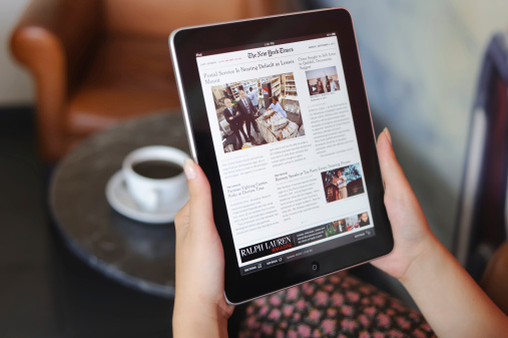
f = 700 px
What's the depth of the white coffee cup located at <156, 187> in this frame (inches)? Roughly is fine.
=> I'd say 41 inches.
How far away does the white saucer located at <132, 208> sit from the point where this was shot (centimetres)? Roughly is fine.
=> Depth: 106 centimetres.
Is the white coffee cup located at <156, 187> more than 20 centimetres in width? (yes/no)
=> No
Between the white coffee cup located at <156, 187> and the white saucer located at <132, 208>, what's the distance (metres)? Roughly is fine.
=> Roughly 0.06 metres.
